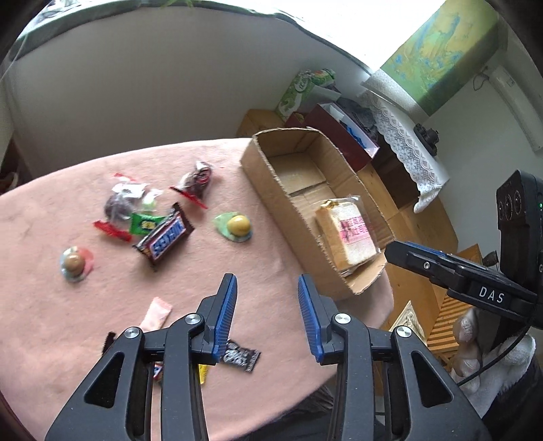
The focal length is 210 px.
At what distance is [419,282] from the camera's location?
0.872 metres

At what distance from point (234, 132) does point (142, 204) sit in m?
0.830

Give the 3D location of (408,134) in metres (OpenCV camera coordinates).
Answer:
(0.761, -0.488, 0.852)

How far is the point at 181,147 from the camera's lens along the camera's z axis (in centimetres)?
29.2

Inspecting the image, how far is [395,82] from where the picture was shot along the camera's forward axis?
86.2 cm

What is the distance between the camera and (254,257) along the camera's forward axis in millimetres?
271

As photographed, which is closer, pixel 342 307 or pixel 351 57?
pixel 342 307

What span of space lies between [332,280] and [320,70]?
2.800ft

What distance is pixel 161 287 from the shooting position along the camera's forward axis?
0.675 feet

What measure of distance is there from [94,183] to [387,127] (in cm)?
127.2

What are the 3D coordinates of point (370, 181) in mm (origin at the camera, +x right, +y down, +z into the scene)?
(558, -237, 1008)

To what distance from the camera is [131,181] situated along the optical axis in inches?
9.03

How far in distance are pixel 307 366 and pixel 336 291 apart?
11.1 cm

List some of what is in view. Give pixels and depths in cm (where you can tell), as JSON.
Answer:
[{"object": "open cardboard box", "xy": [272, 204], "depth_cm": 28.8}, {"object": "brown jelly cup", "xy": [73, 263]}, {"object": "small pink sachet", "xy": [156, 314], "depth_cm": 18.9}, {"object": "yellow jelly cup", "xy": [238, 226], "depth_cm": 26.4}, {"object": "black wrapper", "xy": [239, 356], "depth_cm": 19.8}]

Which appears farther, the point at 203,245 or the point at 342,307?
the point at 342,307

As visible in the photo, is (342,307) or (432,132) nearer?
(342,307)

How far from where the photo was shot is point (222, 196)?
28.9 centimetres

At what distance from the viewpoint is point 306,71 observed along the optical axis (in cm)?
67.9
